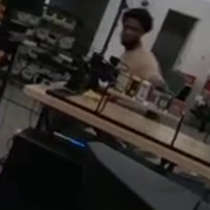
I need to know if the surface at <209, 15> is closer than 7.3 meters to the camera. Reply YES or NO.
Answer:
YES
i need the depth for the surface at <66, 11>
Answer:
5.26 meters
Distance of the surface at <17, 154> from the lens?
Answer:
2.13 meters
Judge whether the surface at <61, 55> lies more than 5 meters away from the camera. Reply YES or NO.
Answer:
NO
Estimate the real-world distance between the surface at <209, 15> and the surface at <191, 169>.
Answer:
3.45 meters
